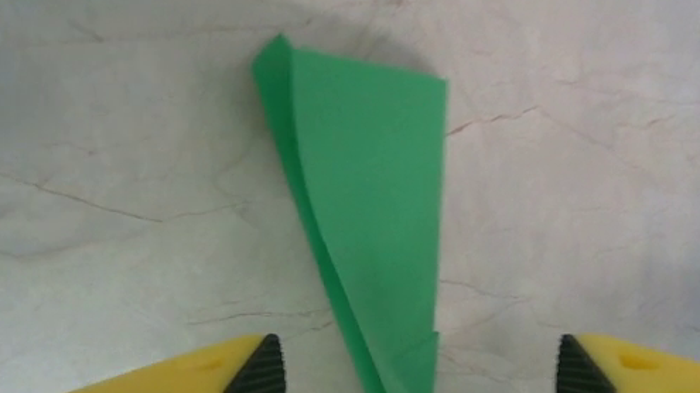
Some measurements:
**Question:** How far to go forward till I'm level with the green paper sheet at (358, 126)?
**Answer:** About 4.1 in along the axis.

